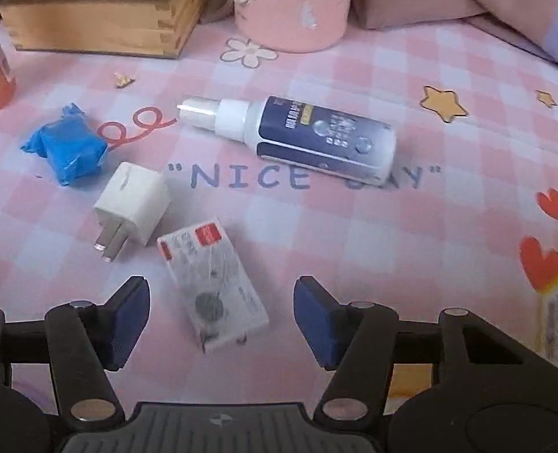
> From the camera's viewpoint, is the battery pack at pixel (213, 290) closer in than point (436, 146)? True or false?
true
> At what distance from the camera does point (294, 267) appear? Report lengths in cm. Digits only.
20.8
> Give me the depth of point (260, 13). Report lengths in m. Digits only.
0.268
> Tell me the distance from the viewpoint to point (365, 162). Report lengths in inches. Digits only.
8.4
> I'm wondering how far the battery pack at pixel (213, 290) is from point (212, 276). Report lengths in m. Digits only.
0.006
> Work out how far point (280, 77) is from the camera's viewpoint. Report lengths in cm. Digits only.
27.6
